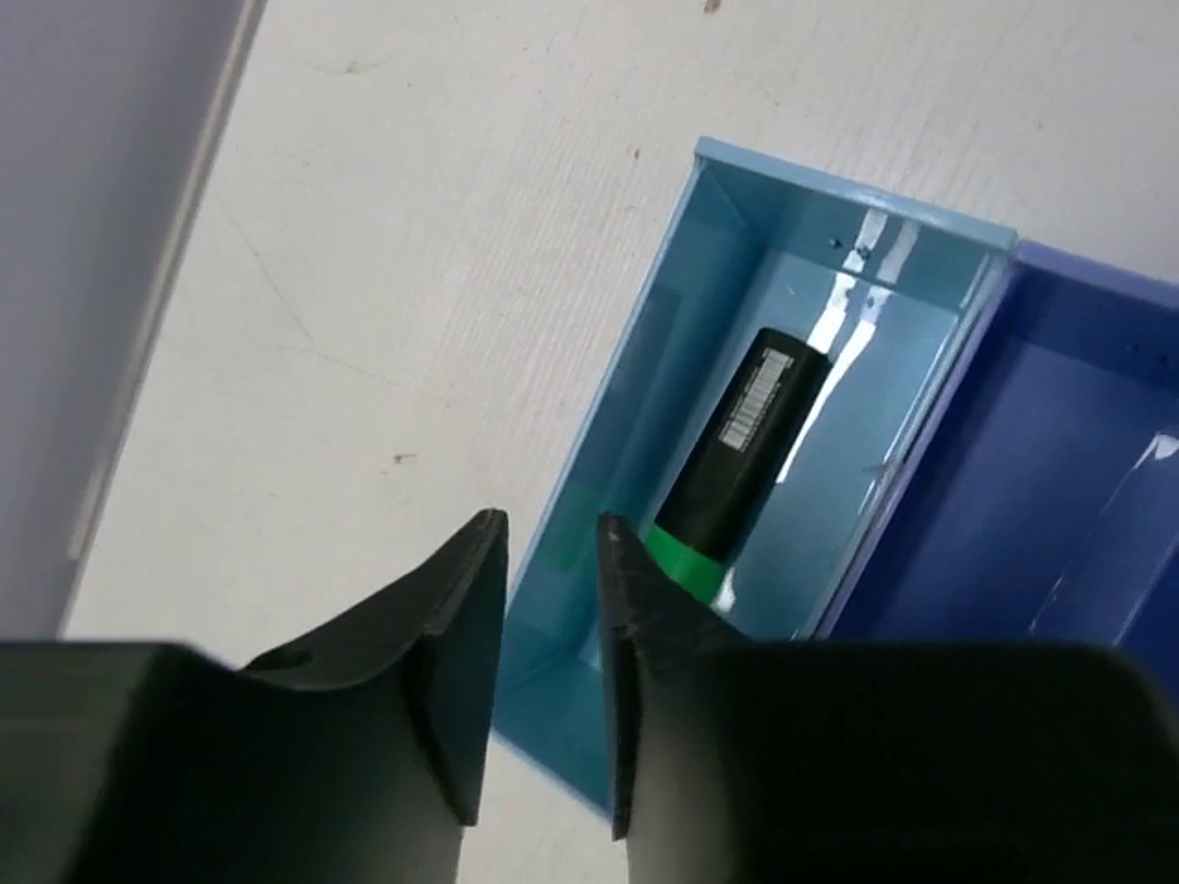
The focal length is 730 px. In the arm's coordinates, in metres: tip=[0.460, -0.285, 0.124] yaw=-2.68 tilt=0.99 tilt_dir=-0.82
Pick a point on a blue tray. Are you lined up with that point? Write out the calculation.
Blue tray: pixel (1028, 520)
Spot straight below the gripper: (675, 513)
Error right in the image ≈ 0.100 m
Error up in the image ≈ -0.002 m
Image right, in the arm's axes = (cos(yaw), sin(yaw)) = (cos(-2.68), sin(-2.68)) = (-0.895, -0.445)
Image up, in the arm's axes = (-sin(yaw), cos(yaw)) = (0.445, -0.895)
Move = error right * image right + error up * image up = 0.100 * (-0.895, -0.445) + (-0.002) * (0.445, -0.895) = (-0.090, -0.043) m
Goal = tip + move = (0.460, -0.285) + (-0.090, -0.043) = (0.370, -0.328) m
Length of the move = sqrt((-0.090)^2 + (-0.043)^2) = 0.100 m
Lined up (within 0.02 m)? 0.100 >= 0.02, so no
